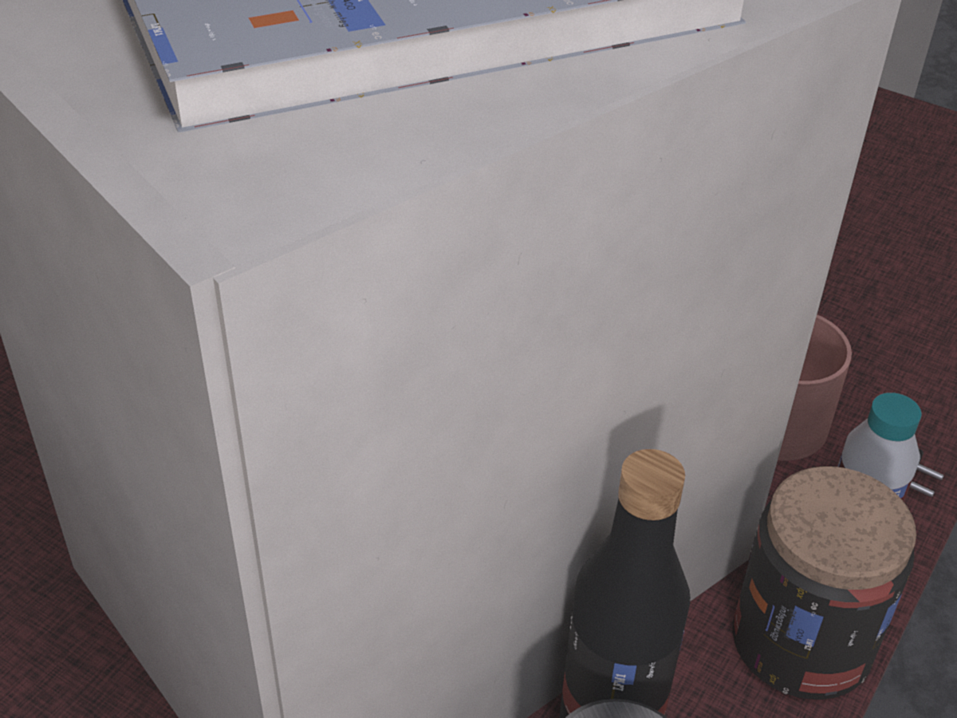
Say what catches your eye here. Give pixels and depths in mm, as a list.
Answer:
- bottle [631, 595]: 636 mm

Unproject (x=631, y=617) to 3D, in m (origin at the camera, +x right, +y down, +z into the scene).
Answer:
(0.077, 0.130, 0.641)

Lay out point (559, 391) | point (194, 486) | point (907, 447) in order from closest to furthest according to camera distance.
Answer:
point (194, 486), point (559, 391), point (907, 447)

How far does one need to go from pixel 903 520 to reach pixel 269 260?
17.83 inches

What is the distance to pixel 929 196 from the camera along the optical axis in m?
1.170

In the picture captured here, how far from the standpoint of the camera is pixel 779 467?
921 mm

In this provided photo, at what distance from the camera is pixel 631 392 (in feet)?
2.053

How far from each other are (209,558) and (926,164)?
2.947 feet

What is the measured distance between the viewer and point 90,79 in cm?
49.9

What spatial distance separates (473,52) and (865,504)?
0.382 meters

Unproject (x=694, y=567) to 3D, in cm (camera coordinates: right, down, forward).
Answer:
(13.6, 13.1, 80.5)

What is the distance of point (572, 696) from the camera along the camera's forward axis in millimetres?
712

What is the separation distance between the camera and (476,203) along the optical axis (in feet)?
1.544

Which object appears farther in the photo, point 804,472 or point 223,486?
point 804,472

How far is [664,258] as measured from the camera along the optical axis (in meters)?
0.576

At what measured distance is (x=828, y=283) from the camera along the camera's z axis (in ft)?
3.526

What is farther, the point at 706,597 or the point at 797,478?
the point at 706,597

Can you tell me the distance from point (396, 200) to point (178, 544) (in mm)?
216
